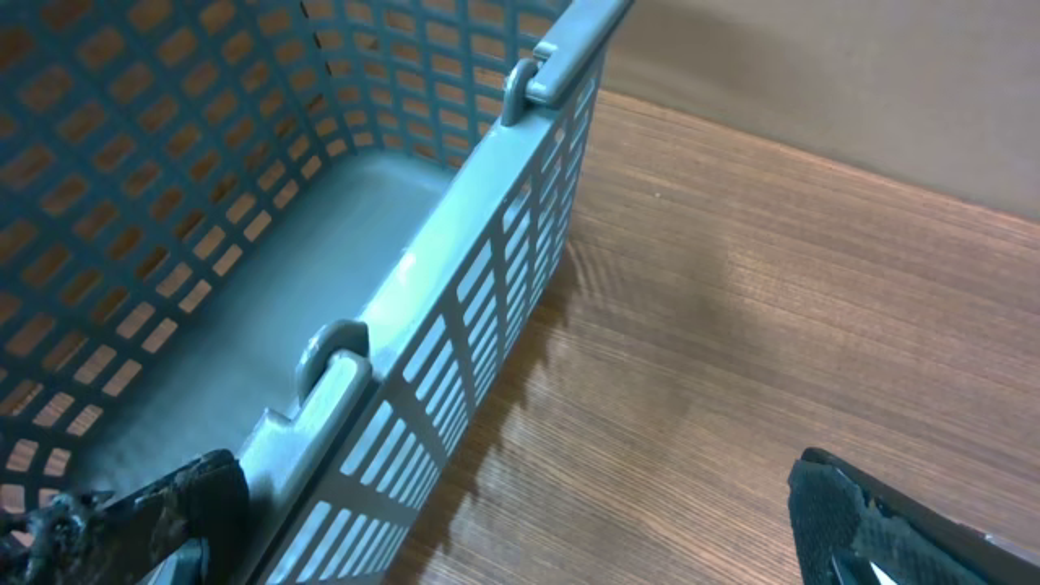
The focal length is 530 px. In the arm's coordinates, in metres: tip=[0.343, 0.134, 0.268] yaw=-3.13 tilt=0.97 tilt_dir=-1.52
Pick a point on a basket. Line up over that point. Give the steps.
Basket: at (384, 116)
Going straight down, the gripper lands at: (547, 558)
Error right in the image ≈ -0.132 m
Error up in the image ≈ 0.337 m
Image right, in the arm's axes = (cos(yaw), sin(yaw)) = (cos(-3.13), sin(-3.13)) = (-1.000, -0.012)
Image up, in the arm's axes = (-sin(yaw), cos(yaw)) = (0.012, -1.000)
Move = error right × image right + error up × image up = -0.132 × (-1.000, -0.012) + 0.337 × (0.012, -1.000) = (0.136, -0.335) m
New position = tip + move = (0.343, 0.134) + (0.136, -0.335) = (0.479, -0.201) m
Length of the move = √(0.136² + (-0.335)²) = 0.362 m
Lined up to begin with (within 0.02 m)? 0.362 ≥ 0.02, so no
